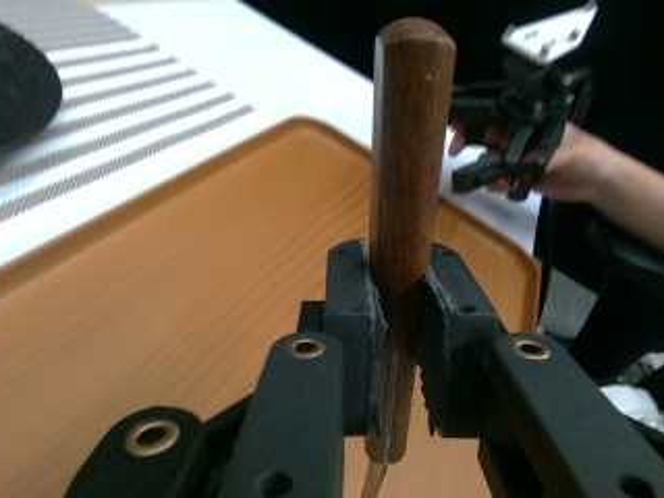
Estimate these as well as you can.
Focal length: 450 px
- Estimate, in the real 3D scene, the distance from the spot at (x=167, y=133) to the spot at (x=84, y=389).
A. 216 millimeters
B. 29 millimeters
C. 111 millimeters
D. 57 millimeters
- A
- So how far is the spot at (x=69, y=469) from the spot at (x=13, y=312)?
A. 78 millimeters
B. 156 millimeters
- A
- depth from camera for the spot at (x=602, y=200)
A. 668 millimeters
B. 1081 millimeters
C. 413 millimeters
D. 1749 millimeters
- C
